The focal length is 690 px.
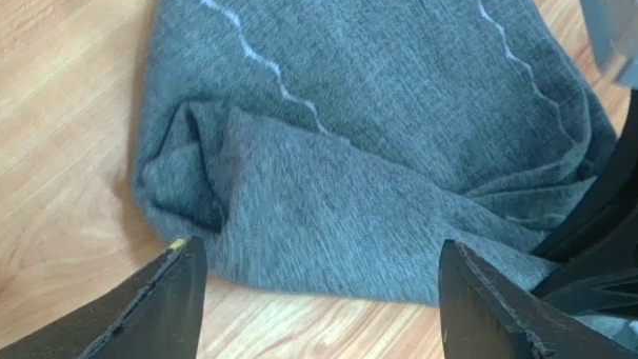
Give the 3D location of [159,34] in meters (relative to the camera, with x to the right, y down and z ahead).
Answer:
(-0.058, -0.053, 0.247)

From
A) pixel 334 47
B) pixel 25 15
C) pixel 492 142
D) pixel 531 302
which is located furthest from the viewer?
pixel 492 142

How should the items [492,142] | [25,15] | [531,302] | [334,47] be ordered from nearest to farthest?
[531,302] → [25,15] → [334,47] → [492,142]

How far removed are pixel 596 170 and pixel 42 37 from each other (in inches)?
9.80

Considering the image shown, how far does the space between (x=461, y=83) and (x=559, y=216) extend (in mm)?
75

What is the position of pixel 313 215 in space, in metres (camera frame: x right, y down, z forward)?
(-0.002, 0.013, 0.257)

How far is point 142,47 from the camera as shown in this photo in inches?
9.73

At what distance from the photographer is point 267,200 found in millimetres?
248

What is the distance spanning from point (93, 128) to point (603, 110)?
244mm

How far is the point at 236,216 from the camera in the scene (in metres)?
0.241

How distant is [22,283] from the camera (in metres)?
0.221

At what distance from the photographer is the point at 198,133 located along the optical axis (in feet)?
0.815

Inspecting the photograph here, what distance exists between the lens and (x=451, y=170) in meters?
0.303

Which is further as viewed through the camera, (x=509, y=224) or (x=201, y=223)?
(x=509, y=224)

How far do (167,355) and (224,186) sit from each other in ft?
0.447

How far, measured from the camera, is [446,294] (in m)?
0.138

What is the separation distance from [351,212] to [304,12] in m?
0.085

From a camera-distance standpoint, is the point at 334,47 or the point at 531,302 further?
the point at 334,47

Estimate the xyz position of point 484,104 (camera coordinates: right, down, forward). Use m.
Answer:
(0.077, -0.035, 0.317)

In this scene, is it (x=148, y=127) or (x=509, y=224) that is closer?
(x=148, y=127)

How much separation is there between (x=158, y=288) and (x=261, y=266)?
13.7 cm

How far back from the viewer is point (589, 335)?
9.5 cm

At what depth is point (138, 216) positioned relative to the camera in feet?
0.789
